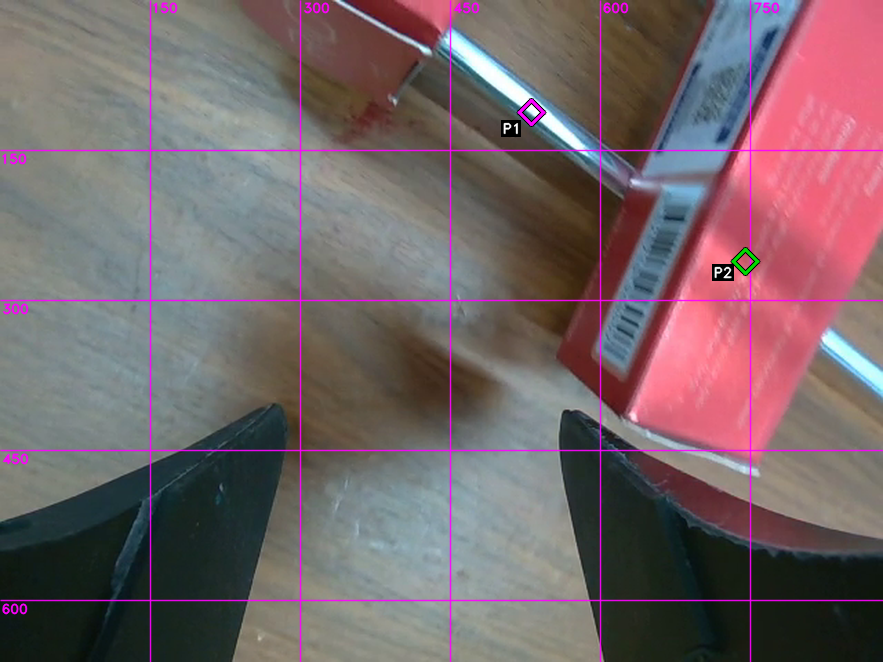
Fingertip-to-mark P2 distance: 3.5 inches.
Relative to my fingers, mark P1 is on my right.
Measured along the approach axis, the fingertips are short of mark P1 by 2.3 inches.
